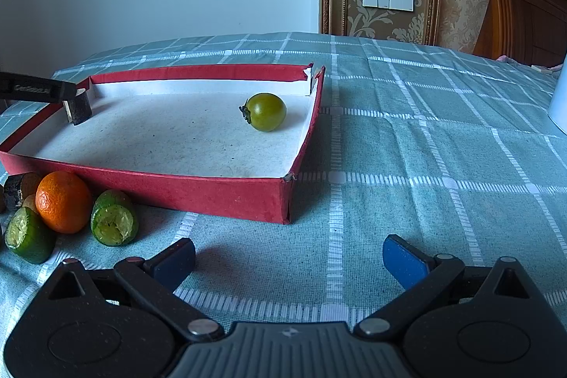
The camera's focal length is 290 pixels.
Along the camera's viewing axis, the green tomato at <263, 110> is 23 centimetres out.
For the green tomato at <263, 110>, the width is 3 centimetres.
